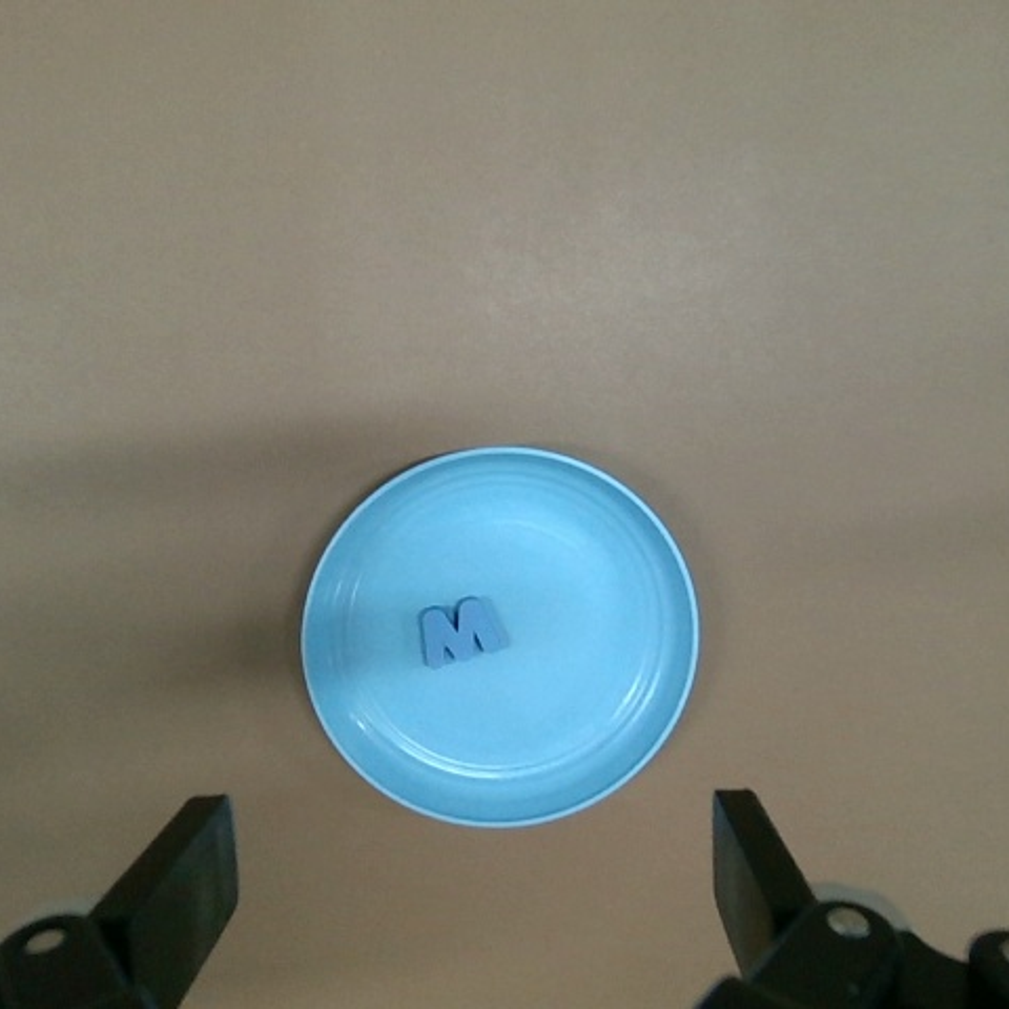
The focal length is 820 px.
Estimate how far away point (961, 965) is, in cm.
10.3
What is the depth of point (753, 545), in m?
0.431
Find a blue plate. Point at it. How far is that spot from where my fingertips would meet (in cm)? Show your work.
Where the fingertips would meet: at (476, 804), depth ~ 16.4 cm
Blue plate: at (499, 621), depth ~ 42.1 cm
Forward = object depth - fingertip depth = 42.1 - 16.4 = 25.7 cm
Right of the fingertips ~ -0.5 cm
Down from the fingertips ~ -0.1 cm
Total distance = sqrt(forward**2 + right**2 + down**2) = sqrt(25.7**2 + (-0.5)**2 + (-0.1)**2) = 25.7 cm
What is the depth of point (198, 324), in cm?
38.9
